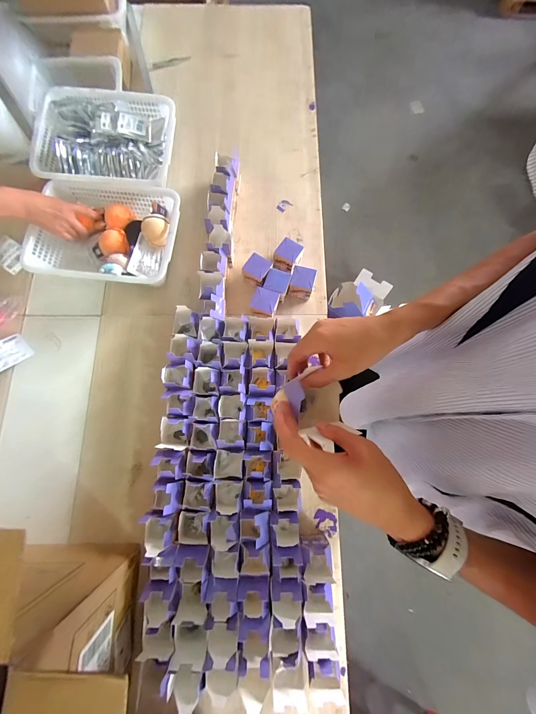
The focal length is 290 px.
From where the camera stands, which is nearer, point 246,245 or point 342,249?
point 246,245

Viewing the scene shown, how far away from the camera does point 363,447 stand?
29.3 cm

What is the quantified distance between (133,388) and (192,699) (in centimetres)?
61.2

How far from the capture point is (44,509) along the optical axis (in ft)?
2.131

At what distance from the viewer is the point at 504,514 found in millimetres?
298

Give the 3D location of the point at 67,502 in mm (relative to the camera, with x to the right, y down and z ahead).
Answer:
(-478, 348, 685)

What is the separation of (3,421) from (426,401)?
88.3 cm

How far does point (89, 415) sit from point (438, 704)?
188.7cm

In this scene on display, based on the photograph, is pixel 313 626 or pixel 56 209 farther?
pixel 56 209

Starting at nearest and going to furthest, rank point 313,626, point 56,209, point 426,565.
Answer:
point 426,565, point 313,626, point 56,209

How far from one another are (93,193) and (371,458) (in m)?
0.911

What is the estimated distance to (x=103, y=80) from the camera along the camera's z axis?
92.8 cm

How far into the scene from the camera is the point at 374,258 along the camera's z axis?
1.820 m

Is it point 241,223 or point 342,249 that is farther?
point 342,249

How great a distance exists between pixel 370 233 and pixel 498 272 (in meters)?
1.709

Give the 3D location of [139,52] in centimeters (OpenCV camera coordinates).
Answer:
(-45.5, -107.9, 101.6)

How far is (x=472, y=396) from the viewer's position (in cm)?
27.5

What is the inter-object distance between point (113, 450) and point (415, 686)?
1702 mm

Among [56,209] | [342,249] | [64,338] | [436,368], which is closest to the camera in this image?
[436,368]

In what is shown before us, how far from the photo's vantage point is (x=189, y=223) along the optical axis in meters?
0.812

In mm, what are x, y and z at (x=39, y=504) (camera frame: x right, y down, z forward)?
(-518, 334, 650)

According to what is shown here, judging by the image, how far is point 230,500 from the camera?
0.627 meters

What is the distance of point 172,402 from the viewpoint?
2.116 ft
